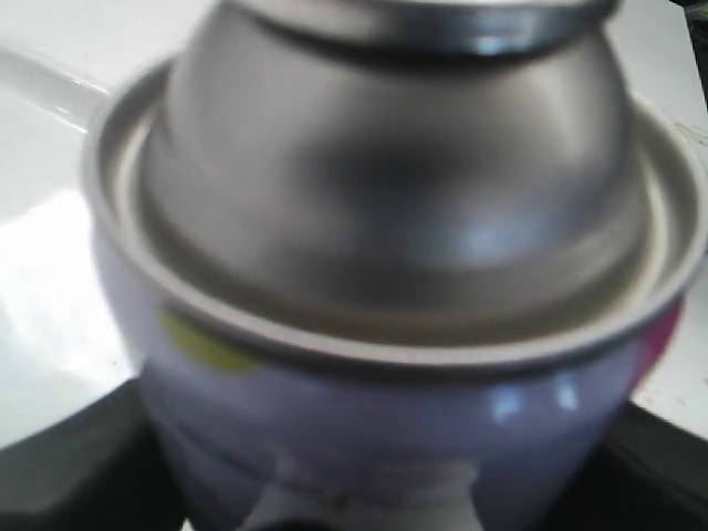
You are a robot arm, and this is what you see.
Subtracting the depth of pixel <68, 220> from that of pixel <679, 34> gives 11.0 inches.
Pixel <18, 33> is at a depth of 9.0 inches.
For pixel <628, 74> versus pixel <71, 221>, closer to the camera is pixel <71, 221>.
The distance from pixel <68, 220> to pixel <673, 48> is 18.0 inches.
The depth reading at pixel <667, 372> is 9.0 inches.
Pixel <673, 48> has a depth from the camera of 17.3 inches.
